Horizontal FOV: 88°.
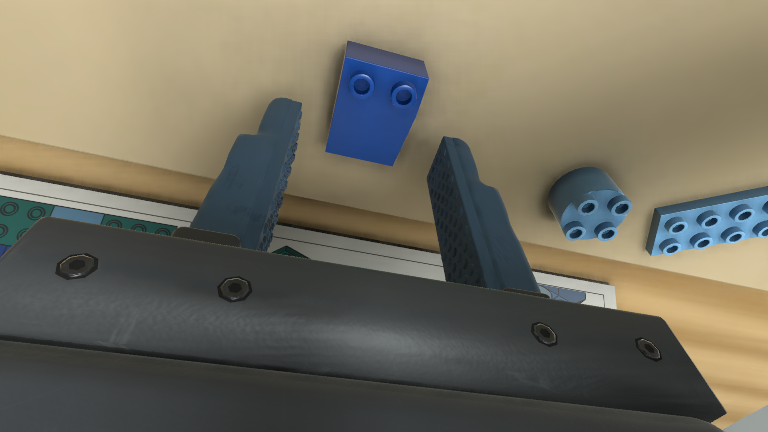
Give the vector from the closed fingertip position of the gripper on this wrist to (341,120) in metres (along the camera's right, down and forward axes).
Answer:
(-0.011, -0.011, 0.012)

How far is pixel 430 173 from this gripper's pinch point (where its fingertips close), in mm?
27

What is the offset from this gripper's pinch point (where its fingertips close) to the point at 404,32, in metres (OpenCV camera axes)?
(0.014, -0.044, 0.006)

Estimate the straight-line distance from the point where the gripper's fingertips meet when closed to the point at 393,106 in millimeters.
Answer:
18

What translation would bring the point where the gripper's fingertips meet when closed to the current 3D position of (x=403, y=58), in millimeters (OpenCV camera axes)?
(13, -34, 8)

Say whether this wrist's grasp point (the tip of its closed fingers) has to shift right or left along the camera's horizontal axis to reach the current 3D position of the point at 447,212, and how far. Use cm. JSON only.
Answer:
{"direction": "right", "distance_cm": 2.6}

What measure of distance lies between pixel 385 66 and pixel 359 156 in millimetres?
47

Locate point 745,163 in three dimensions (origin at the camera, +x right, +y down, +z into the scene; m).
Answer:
(0.179, -0.026, 0.199)

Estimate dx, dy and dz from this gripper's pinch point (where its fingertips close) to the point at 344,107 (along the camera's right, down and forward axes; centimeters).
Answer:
(-1.0, -1.5, 0.6)

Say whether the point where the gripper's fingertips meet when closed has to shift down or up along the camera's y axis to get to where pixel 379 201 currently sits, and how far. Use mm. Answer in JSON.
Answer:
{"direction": "down", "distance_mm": 20}

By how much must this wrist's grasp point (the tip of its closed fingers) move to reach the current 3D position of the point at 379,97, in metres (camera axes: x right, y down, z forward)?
(0.004, -0.017, 0.002)

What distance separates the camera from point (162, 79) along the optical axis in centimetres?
16.5

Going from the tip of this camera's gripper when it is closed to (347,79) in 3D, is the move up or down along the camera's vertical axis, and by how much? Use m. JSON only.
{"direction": "up", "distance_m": 0.023}

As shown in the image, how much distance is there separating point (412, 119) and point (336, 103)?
3.0 centimetres

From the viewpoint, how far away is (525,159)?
0.194 m

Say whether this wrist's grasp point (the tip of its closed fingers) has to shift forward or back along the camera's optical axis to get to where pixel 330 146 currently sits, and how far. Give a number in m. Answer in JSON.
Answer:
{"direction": "forward", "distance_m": 0.027}

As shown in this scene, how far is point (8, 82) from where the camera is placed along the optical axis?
0.538ft

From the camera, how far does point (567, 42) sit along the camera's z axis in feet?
0.524

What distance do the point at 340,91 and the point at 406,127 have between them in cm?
3.0

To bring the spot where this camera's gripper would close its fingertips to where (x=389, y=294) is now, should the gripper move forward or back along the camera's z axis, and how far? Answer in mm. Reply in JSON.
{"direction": "back", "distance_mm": 85}
